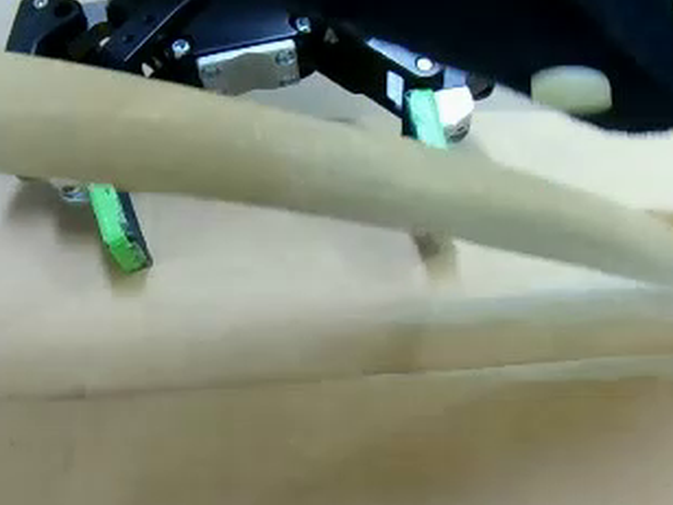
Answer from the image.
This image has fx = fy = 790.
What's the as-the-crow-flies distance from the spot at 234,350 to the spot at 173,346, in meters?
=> My estimate is 0.027 meters.
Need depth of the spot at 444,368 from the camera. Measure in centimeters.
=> Its depth is about 32.3 centimeters.
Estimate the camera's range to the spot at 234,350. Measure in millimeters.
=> It's about 330 millimeters away.
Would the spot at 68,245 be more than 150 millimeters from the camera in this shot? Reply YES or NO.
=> YES
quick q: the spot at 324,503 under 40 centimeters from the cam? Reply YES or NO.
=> YES
